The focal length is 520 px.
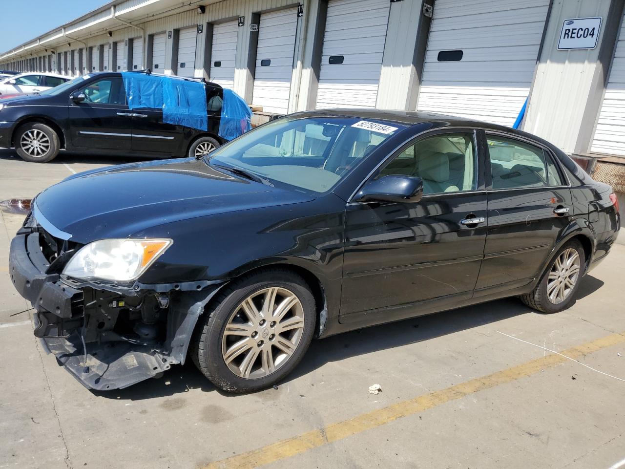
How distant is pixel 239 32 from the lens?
642 inches

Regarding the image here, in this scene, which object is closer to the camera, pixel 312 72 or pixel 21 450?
pixel 21 450

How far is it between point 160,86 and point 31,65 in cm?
5952

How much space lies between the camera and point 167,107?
393 inches

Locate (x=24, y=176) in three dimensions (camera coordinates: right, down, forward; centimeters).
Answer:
(-458, -93, 825)

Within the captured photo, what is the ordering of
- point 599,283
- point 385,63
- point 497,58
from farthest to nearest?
1. point 385,63
2. point 497,58
3. point 599,283

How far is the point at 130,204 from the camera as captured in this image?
9.31 ft

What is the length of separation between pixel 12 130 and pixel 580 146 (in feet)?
30.9

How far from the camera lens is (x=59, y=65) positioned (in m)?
44.4

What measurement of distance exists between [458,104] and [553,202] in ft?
19.8

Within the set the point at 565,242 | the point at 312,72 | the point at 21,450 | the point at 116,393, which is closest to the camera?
the point at 21,450

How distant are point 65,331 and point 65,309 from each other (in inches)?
10.0

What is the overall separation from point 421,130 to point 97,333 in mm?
2352

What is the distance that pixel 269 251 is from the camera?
2.74 meters

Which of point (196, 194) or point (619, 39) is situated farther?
point (619, 39)

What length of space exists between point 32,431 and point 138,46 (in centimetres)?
2631

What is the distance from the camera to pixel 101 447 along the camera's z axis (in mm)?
2408

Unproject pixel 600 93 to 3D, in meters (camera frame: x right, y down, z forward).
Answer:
(4.30, -2.11, 7.74)

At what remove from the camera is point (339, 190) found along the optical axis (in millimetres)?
3131

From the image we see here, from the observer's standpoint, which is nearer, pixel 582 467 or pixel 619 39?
pixel 582 467

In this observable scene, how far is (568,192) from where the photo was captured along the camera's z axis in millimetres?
4387

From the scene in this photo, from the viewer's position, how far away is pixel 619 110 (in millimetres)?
7621

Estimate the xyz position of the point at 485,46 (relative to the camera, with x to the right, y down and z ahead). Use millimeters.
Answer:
(3082, -3352, 9234)
